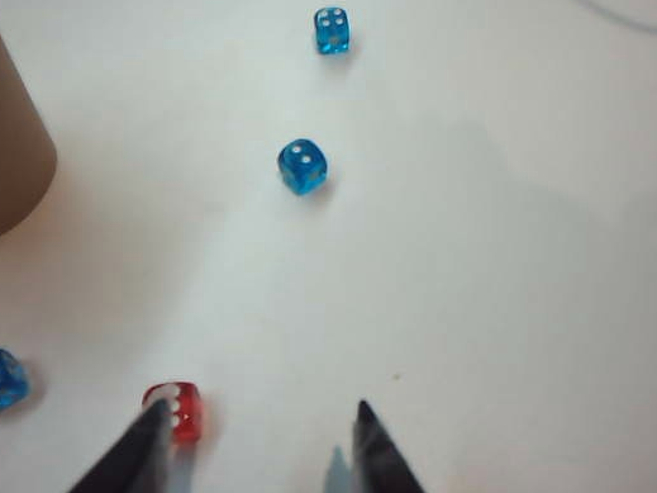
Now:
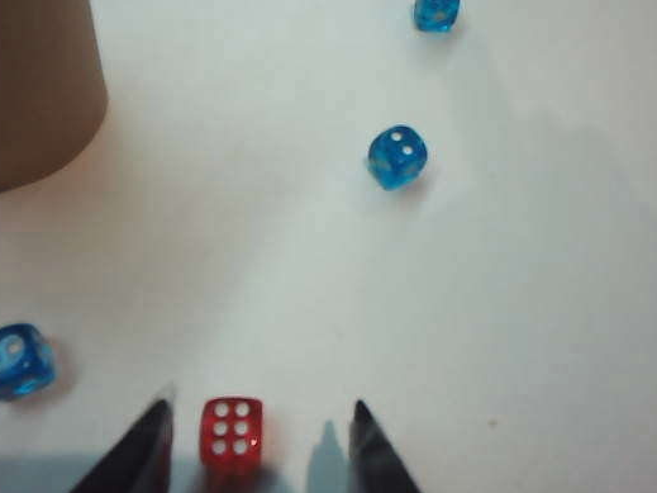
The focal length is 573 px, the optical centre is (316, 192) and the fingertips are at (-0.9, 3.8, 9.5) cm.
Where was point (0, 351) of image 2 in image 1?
out of view
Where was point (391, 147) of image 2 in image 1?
[293, 159]
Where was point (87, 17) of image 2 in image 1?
[24, 94]
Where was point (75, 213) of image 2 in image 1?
[37, 254]
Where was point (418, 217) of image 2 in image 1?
[326, 216]
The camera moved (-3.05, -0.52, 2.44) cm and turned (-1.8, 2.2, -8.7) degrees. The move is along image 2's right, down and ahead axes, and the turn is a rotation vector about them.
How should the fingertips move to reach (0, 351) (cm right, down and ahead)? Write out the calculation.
In image 1: out of view, so can't triangulate
Depth by eye ~ 11.3 cm
Right of the camera = (x - centre x) * depth / focal length = (0 - 316) * 11.3 / 573 = -6.2 cm
Down from the camera = (y - centre y) * depth / focal length = (351 - 192) * 11.3 / 573 = 3.1 cm
Offset = (right, down, depth) - fingertips = (-6.2, 3.1, 11.3) - (-0.9, 3.8, 9.5) = (-5.3, -0.7, 1.8) cm
If I closed now, would that point be between the fingertips? no
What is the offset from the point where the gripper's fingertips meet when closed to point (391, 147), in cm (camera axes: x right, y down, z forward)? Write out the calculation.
In image 1: (293, 159)
Lens distortion: small
Without the rotation = (293, 159) rotated by (1.8, -2.2, 8.7) degrees = (278, 136)
Parallax in x = 278 - 391 = -113 px
Pixels from centre = 278 - 316 = -38 px
Depth = (focal length * move right - pixels from centre * move ahead) / parallax = (573 * (-3.05) - (-38) * 2.44) / (-113) = (-1747.65 - (-92.72)) / (-113) = -1654.93 / (-113) = 14.6 cm
Right of the camera = (x - centre x) * depth / focal length = (391 - 316) * 14.6 / 573 = 1.9 cm
Down from the camera = (y - centre y) * depth / focal length = (147 - 192) * 14.6 / 573 = -1.1 cm
Offset = (right, down, depth) - fingertips = (1.9, -1.1, 14.6) - (-0.9, 3.8, 9.5) = (2.8, -4.9, 5.1) cm
If I closed now, would that point be between the fingertips? no
